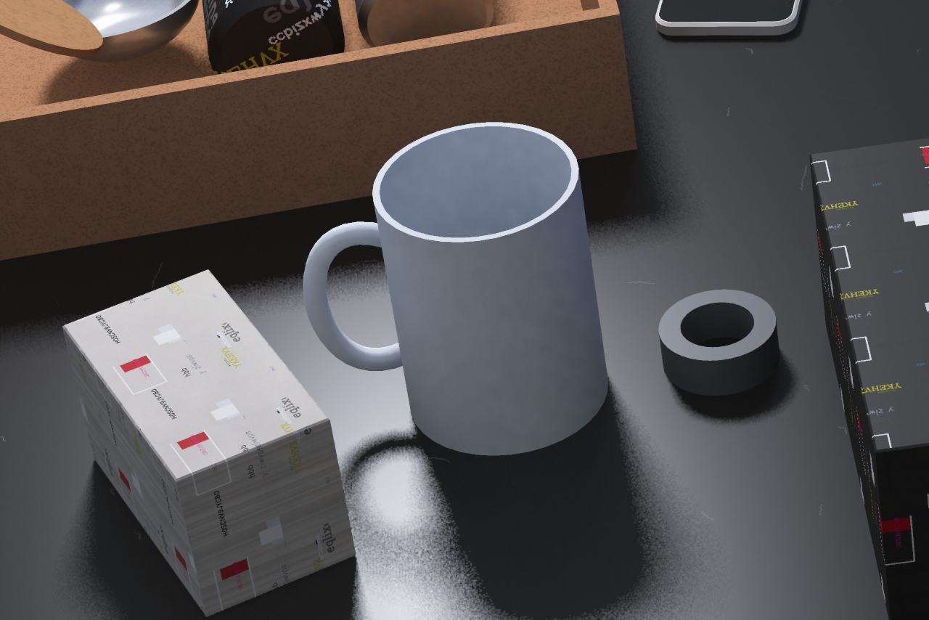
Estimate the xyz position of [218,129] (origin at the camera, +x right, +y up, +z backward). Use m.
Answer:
(-0.113, 0.083, -1.828)

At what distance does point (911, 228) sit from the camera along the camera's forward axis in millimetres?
1624

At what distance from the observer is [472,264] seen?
1.629m

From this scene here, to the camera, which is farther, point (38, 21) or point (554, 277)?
point (38, 21)

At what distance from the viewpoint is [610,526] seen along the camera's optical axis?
1.641 metres

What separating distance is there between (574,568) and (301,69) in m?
0.312

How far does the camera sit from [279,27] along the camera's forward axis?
1.894 m

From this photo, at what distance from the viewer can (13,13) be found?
1880 millimetres

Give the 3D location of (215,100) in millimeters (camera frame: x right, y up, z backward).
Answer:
(-114, 96, -1818)

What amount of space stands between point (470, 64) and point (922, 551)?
39.0 cm

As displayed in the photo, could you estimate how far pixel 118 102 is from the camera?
1.813 meters

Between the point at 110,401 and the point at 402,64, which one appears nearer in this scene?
the point at 110,401

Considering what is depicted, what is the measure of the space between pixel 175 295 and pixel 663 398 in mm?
214

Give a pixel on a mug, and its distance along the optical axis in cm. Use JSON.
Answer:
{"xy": [481, 299], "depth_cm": 164.0}

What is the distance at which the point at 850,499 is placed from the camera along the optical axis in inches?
64.36

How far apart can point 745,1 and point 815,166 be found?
282 millimetres

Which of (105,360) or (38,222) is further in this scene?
(38,222)

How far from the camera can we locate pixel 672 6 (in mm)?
1941
